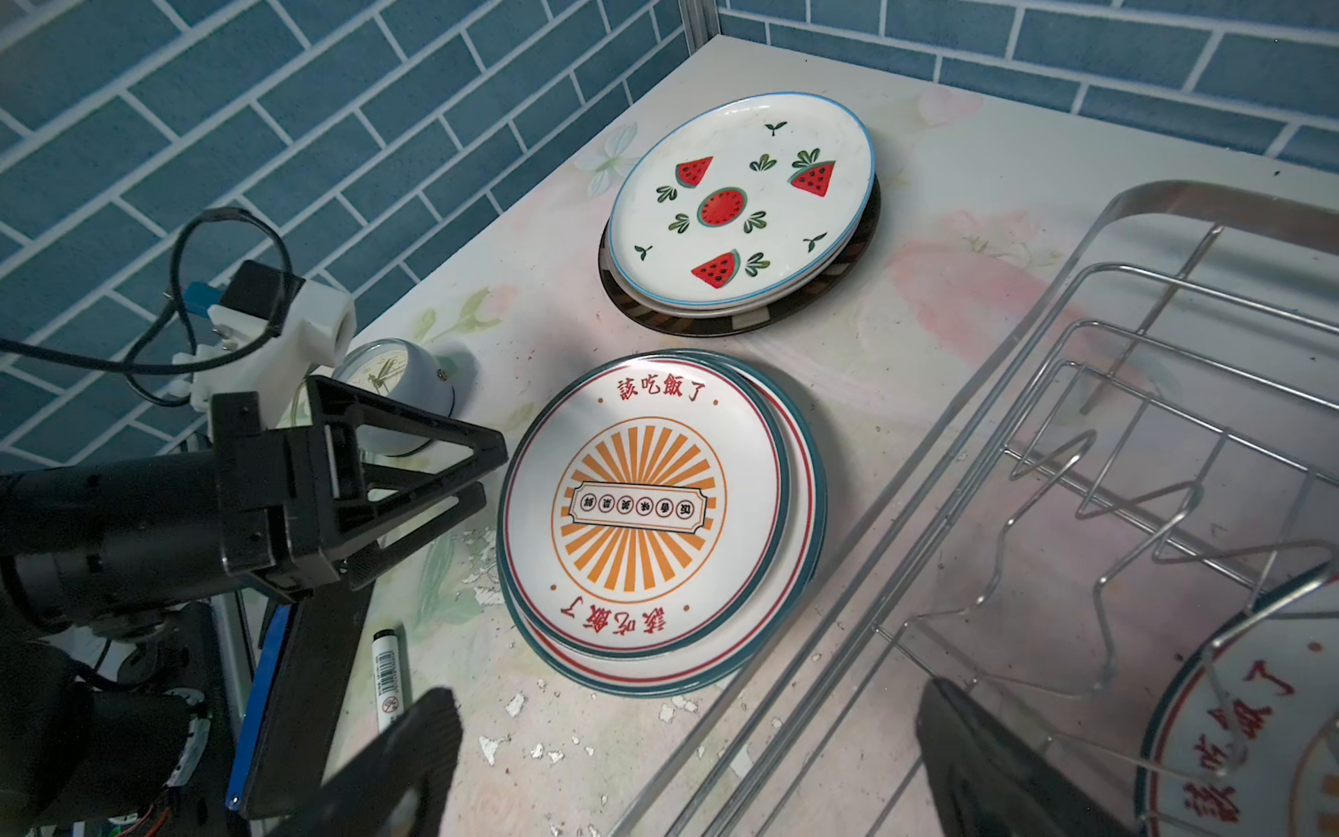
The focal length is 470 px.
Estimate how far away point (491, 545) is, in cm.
33.0
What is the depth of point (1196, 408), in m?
0.250
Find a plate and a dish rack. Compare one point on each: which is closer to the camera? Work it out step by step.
Plate: pixel (741, 201), depth ≈ 37.4 cm
Dish rack: pixel (1113, 492), depth ≈ 24.3 cm
Depths: 24.3 < 37.4
Closer to the camera: dish rack
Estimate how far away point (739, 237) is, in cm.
35.9
